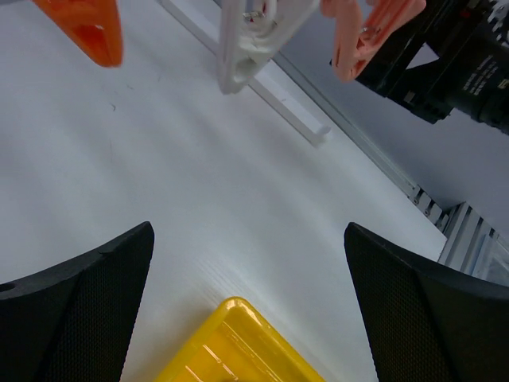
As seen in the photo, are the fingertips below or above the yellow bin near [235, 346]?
The fingertips appear above the yellow bin near [235, 346] in the photo.

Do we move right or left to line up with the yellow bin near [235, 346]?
Left, judging by the image.

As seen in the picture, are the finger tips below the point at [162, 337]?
No.

